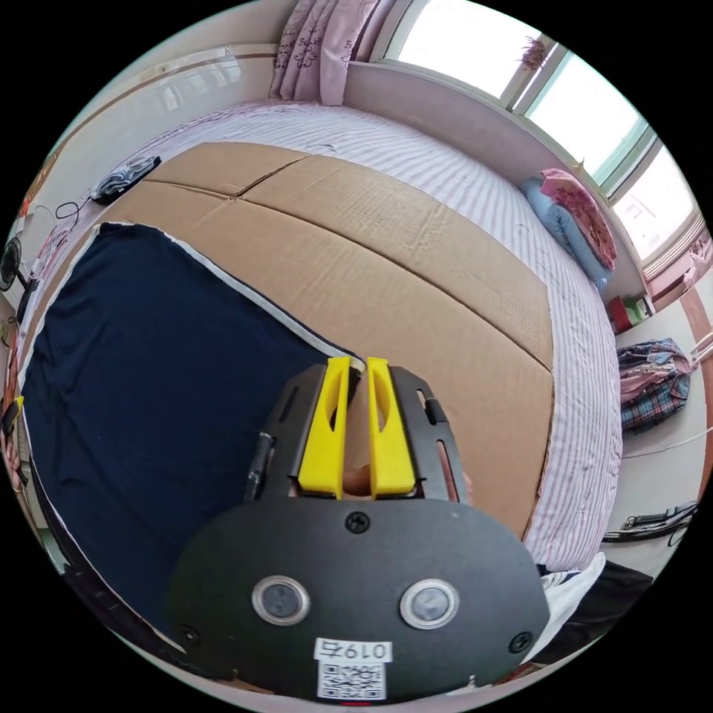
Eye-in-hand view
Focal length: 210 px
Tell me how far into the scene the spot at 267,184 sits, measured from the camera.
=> 34.9 cm, roughly.
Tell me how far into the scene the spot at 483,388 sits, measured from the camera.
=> 29.6 cm, roughly.
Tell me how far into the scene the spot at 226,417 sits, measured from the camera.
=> 20.7 cm, roughly.
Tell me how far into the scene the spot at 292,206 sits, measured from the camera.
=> 33.4 cm, roughly.
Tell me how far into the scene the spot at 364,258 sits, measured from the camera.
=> 32.1 cm, roughly.
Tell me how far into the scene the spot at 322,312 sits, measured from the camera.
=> 27.5 cm, roughly.
